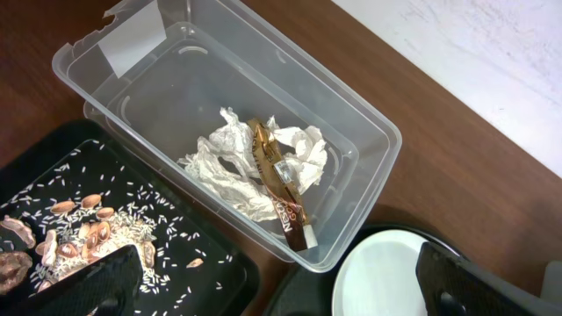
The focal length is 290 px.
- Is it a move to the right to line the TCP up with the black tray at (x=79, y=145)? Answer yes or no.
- No
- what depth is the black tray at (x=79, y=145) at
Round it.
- 13 in
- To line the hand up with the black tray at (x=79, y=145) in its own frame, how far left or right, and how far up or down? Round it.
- Left by 9 in, down by 2 in
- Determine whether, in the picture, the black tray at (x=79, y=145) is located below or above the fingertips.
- Above
